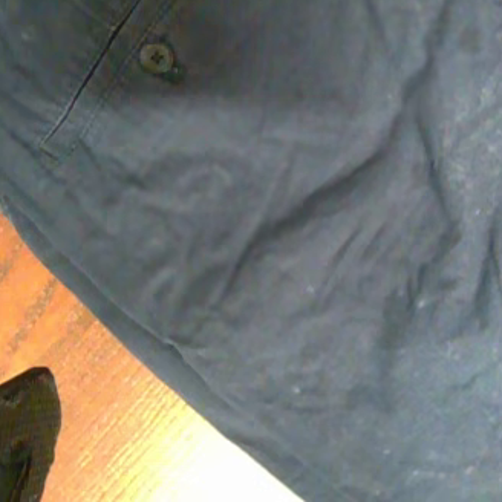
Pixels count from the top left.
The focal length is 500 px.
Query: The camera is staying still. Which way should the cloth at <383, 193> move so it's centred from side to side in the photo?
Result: Left.
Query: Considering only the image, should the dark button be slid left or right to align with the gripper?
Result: Right.
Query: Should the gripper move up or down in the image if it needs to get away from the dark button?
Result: Down.
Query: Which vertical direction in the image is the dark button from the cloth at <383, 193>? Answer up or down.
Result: Up.
